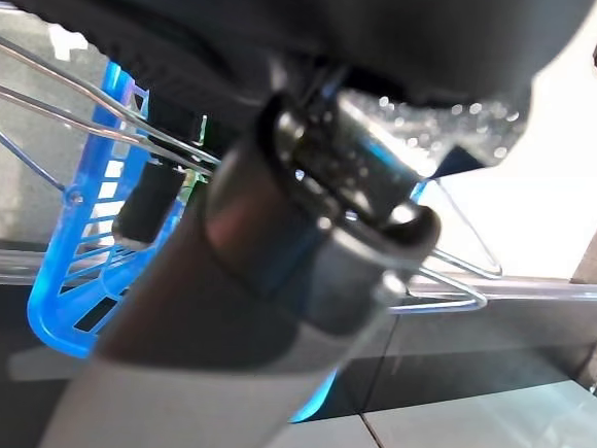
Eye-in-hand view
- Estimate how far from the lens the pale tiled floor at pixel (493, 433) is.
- About 71 centimetres from the camera.
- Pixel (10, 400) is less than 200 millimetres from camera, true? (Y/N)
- N
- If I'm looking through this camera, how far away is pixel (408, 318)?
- It's roughly 61 centimetres from the lens.
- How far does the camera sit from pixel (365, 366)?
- Roughly 61 centimetres.
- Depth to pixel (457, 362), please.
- The camera is 72 centimetres from pixel (457, 362).
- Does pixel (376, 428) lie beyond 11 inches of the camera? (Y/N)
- Y
